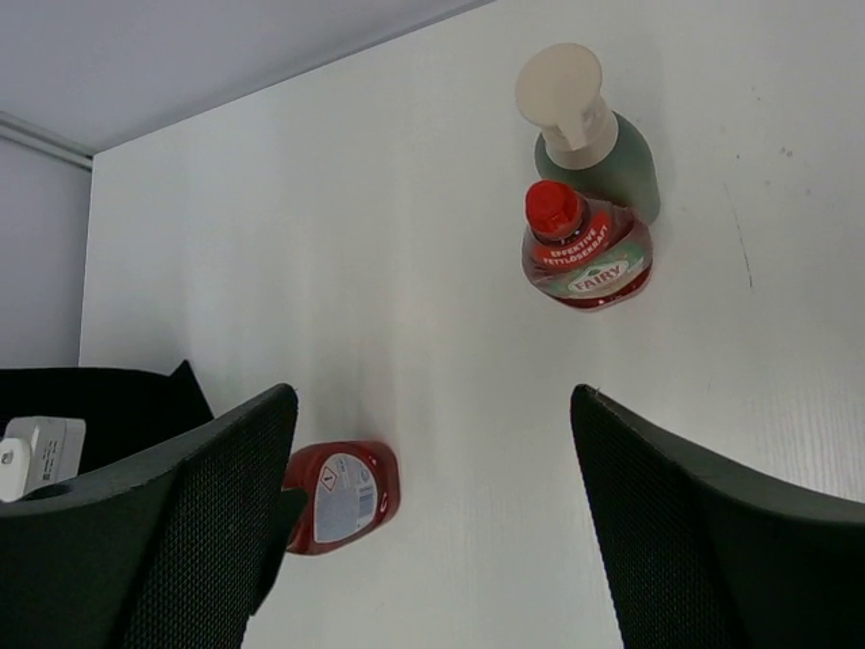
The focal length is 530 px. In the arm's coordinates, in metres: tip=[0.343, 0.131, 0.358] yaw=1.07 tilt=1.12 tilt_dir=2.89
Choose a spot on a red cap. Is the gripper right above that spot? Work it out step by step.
Red cap: pixel (554, 210)
Going straight down, the gripper lands at: (621, 409)
Gap right in the image ≈ 0.002 m
Gap up in the image ≈ 0.102 m
Image right, in the arm's axes = (cos(yaw), sin(yaw)) = (cos(1.07), sin(1.07)) = (0.480, 0.877)
Image up, in the arm's axes = (-sin(yaw), cos(yaw)) = (-0.877, 0.480)
Move = gap right · image right + gap up · image up = 0.002 · (0.480, 0.877) + 0.102 · (-0.877, 0.480) = (-0.088, 0.051) m
New position = tip + move = (0.343, 0.131) + (-0.088, 0.051) = (0.255, 0.182) m
Length of the move = √((-0.088)² + 0.051²) = 0.102 m
Lined up (within 0.02 m)? 0.102 ≥ 0.02, so no
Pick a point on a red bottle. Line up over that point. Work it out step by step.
Red bottle: pixel (349, 479)
Going straight down, the gripper lands at: (621, 409)
Gap right in the image ≈ -0.222 m
Gap up in the image ≈ -0.060 m
Image right, in the arm's axes = (cos(yaw), sin(yaw)) = (cos(1.07), sin(1.07)) = (0.480, 0.877)
Image up, in the arm's axes = (-sin(yaw), cos(yaw)) = (-0.877, 0.480)
Move = gap right · image right + gap up · image up = -0.222 · (0.480, 0.877) + (-0.060) · (-0.877, 0.480) = (-0.054, -0.223) m
New position = tip + move = (0.343, 0.131) + (-0.054, -0.223) = (0.289, -0.092) m
Length of the move = √((-0.054)² + (-0.223)²) = 0.229 m
Already lined up (within 0.02 m)? 0.229 ≥ 0.02, so no
